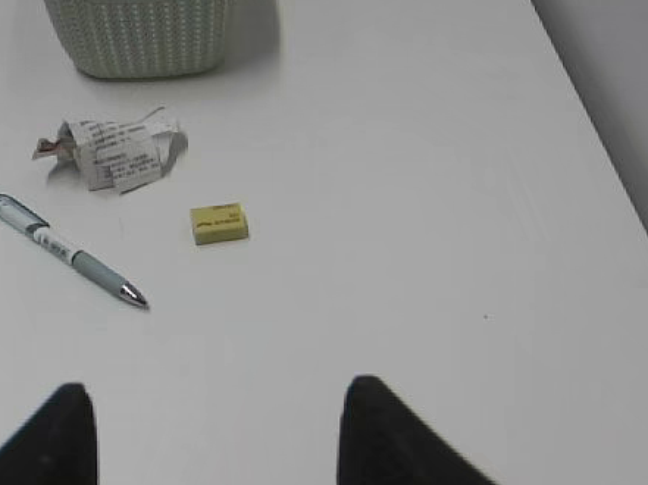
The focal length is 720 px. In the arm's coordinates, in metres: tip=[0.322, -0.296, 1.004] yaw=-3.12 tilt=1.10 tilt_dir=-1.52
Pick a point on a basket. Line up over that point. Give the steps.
Basket: pixel (146, 25)
Going straight down, the gripper lands: below the picture
Error right in the picture ≈ -0.051 m
Error up in the picture ≈ 0.389 m
Picture right, in the arm's axes = (cos(yaw), sin(yaw)) = (cos(-3.12), sin(-3.12)) = (-1.000, -0.022)
Picture up, in the arm's axes = (-sin(yaw), cos(yaw)) = (0.022, -1.000)
Move = error right × picture right + error up × picture up = -0.051 × (-1.000, -0.022) + 0.389 × (0.022, -1.000) = (0.060, -0.388) m
New position = tip + move = (0.322, -0.296) + (0.060, -0.388) = (0.382, -0.684) m
Distance to move = √(0.060² + (-0.388)²) = 0.393 m
Lined up before the move (within 0.02 m)? 0.393 ≥ 0.02, so no
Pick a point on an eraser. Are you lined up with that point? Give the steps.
Eraser: pixel (219, 225)
Going straight down, the gripper lands: below the picture
Error right in the picture ≈ -0.006 m
Error up in the picture ≈ 0.245 m
Picture right, in the arm's axes = (cos(yaw), sin(yaw)) = (cos(-3.12), sin(-3.12)) = (-1.000, -0.022)
Picture up, in the arm's axes = (-sin(yaw), cos(yaw)) = (0.022, -1.000)
Move = error right × picture right + error up × picture up = -0.006 × (-1.000, -0.022) + 0.245 × (0.022, -1.000) = (0.011, -0.245) m
New position = tip + move = (0.322, -0.296) + (0.011, -0.245) = (0.333, -0.541) m
Distance to move = √(0.011² + (-0.245)²) = 0.245 m
Lined up (within 0.02 m)? 0.245 ≥ 0.02, so no
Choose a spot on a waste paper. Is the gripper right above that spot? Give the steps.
Waste paper: pixel (112, 152)
Going straight down, the gripper lands: below the picture
Error right in the picture ≈ -0.072 m
Error up in the picture ≈ 0.295 m
Picture right, in the arm's axes = (cos(yaw), sin(yaw)) = (cos(-3.12), sin(-3.12)) = (-1.000, -0.022)
Picture up, in the arm's axes = (-sin(yaw), cos(yaw)) = (0.022, -1.000)
Move = error right × picture right + error up × picture up = -0.072 × (-1.000, -0.022) + 0.295 × (0.022, -1.000) = (0.078, -0.293) m
New position = tip + move = (0.322, -0.296) + (0.078, -0.293) = (0.400, -0.589) m
Distance to move = √(0.078² + (-0.293)²) = 0.303 m
Lined up (within 0.02 m)? 0.303 ≥ 0.02, so no
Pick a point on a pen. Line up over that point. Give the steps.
Pen: pixel (59, 246)
Going straight down, the gripper lands: below the picture
Error right in the picture ≈ -0.102 m
Error up in the picture ≈ 0.234 m
Picture right, in the arm's axes = (cos(yaw), sin(yaw)) = (cos(-3.12), sin(-3.12)) = (-1.000, -0.022)
Picture up, in the arm's axes = (-sin(yaw), cos(yaw)) = (0.022, -1.000)
Move = error right × picture right + error up × picture up = -0.102 × (-1.000, -0.022) + 0.234 × (0.022, -1.000) = (0.107, -0.232) m
New position = tip + move = (0.322, -0.296) + (0.107, -0.232) = (0.429, -0.528) m
Distance to move = √(0.107² + (-0.232)²) = 0.255 m
Lined up before the move (within 0.02 m)? 0.255 ≥ 0.02, so no
